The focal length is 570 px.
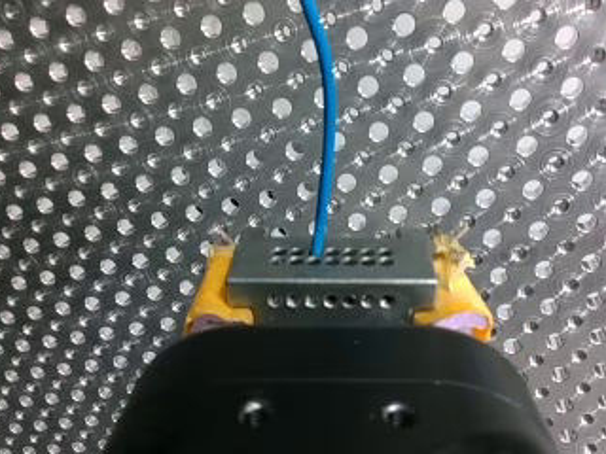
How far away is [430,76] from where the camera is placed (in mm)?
239

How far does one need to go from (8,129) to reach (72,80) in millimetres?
50

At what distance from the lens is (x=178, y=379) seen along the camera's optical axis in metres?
0.081

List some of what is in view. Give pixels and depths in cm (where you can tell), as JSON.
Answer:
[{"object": "connector", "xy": [332, 275], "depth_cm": 11.7}, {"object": "blue cable", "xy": [330, 122]}]

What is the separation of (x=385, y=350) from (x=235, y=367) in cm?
2.2

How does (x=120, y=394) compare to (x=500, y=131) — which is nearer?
(x=500, y=131)

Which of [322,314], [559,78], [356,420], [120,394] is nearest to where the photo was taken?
[356,420]

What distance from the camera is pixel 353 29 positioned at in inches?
9.38

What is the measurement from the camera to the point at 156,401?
0.257ft

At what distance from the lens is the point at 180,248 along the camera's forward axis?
0.989ft

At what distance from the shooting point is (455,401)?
0.074 metres

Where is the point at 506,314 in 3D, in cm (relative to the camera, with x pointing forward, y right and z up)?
(27.6, 10.1, -4.4)

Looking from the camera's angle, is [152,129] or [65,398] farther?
[65,398]

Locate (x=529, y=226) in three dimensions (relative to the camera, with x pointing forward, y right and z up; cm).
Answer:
(25.5, 10.4, 0.0)

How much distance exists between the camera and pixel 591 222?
0.815 ft

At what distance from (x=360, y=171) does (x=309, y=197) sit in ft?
0.094

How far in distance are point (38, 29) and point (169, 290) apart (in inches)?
5.59

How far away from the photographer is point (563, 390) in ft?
0.939
